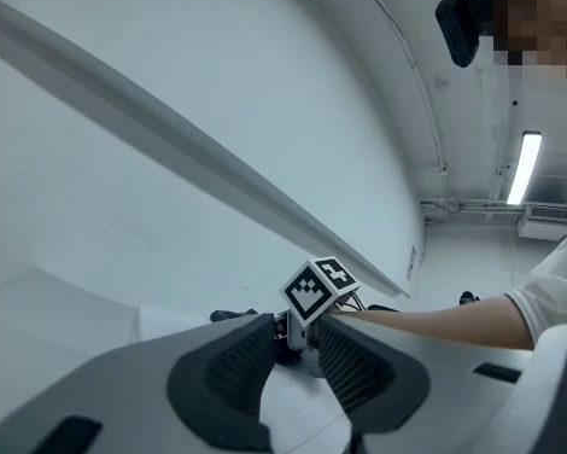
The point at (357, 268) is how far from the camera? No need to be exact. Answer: approx. 160 centimeters
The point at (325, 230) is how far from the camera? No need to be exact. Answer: approx. 113 centimeters
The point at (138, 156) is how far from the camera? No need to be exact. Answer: approx. 58 centimeters
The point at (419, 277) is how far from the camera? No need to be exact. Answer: approx. 272 centimeters
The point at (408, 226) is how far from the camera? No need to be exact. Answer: approx. 214 centimeters
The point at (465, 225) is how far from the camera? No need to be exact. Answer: approx. 242 centimeters
